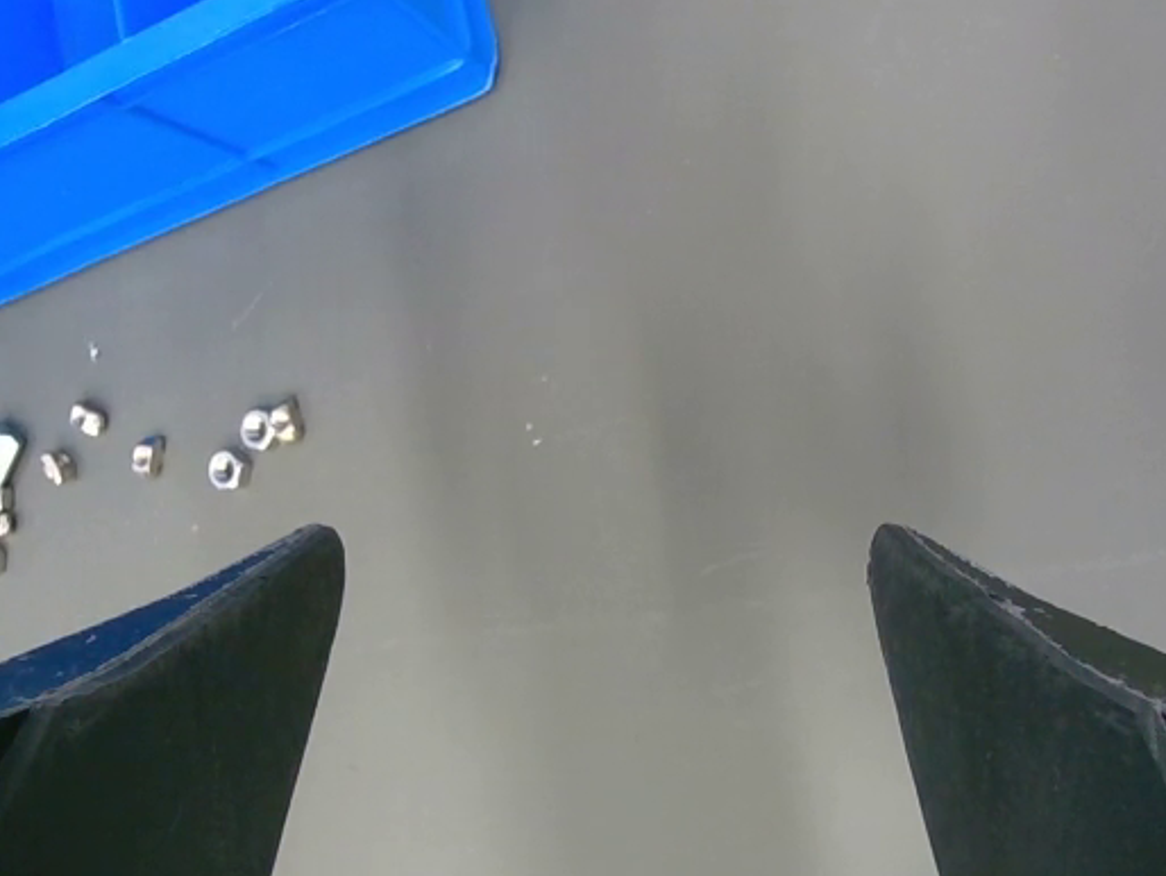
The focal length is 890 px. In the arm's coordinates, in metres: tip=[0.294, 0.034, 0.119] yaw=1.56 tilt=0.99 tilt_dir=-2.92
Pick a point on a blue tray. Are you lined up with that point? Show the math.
Blue tray: pixel (134, 48)
Spot straight below the gripper: (735, 524)
Offset right in the image ≈ -0.127 m
Offset up in the image ≈ 0.115 m
Image right, in the arm's axes = (cos(yaw), sin(yaw)) = (cos(1.56), sin(1.56)) = (0.011, 1.000)
Image up, in the arm's axes = (-sin(yaw), cos(yaw)) = (-1.000, 0.011)
Move = offset right × image right + offset up × image up = -0.127 × (0.011, 1.000) + 0.115 × (-1.000, 0.011) = (-0.116, -0.126) m
New position = tip + move = (0.294, 0.034) + (-0.116, -0.126) = (0.178, -0.092) m
Length of the move = √((-0.116)² + (-0.126)²) = 0.171 m
Lined up (within 0.02 m)? 0.171 ≥ 0.02, so no
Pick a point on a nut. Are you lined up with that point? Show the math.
Nut: pixel (230, 468)
Spot straight below the gripper: (735, 524)
Offset right in the image ≈ -0.175 m
Offset up in the image ≈ 0.016 m
Image right, in the arm's axes = (cos(yaw), sin(yaw)) = (cos(1.56), sin(1.56)) = (0.011, 1.000)
Image up, in the arm's axes = (-sin(yaw), cos(yaw)) = (-1.000, 0.011)
Move = offset right × image right + offset up × image up = -0.175 × (0.011, 1.000) + 0.016 × (-1.000, 0.011) = (-0.018, -0.175) m
New position = tip + move = (0.294, 0.034) + (-0.018, -0.175) = (0.276, -0.141) m
Length of the move = √((-0.018)² + (-0.175)²) = 0.176 m
Lined up (within 0.02 m)? 0.176 ≥ 0.02, so no
